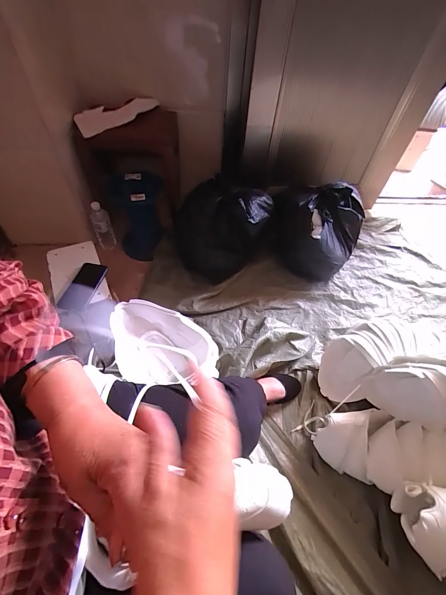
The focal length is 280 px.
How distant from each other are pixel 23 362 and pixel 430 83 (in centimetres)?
157.0

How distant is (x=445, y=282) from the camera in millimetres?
1204

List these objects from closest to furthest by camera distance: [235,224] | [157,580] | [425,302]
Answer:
1. [157,580]
2. [235,224]
3. [425,302]

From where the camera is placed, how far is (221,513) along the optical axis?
6.79 inches

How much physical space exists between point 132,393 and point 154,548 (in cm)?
28.4

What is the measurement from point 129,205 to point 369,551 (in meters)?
1.261

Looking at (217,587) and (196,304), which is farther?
(196,304)

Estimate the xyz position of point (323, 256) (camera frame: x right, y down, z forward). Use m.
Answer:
(0.387, -0.160, 1.063)

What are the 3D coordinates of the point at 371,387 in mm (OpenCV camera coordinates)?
(432, 261, 799)

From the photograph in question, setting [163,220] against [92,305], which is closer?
[92,305]

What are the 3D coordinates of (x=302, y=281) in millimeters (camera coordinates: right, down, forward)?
(333, -67, 1151)

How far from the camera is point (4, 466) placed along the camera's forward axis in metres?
0.203

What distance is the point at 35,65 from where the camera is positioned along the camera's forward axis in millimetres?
778

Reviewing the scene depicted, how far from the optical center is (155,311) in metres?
0.585

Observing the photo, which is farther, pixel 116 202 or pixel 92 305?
pixel 116 202

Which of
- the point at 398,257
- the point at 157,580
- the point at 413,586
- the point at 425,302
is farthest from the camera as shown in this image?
the point at 398,257

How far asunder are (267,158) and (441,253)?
37.27 inches

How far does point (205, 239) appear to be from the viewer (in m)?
1.056

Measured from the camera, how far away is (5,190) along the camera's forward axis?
1.006 meters

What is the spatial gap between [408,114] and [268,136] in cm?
60.0

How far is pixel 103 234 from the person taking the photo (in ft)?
3.704

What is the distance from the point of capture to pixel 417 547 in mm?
590

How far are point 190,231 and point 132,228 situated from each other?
0.253m
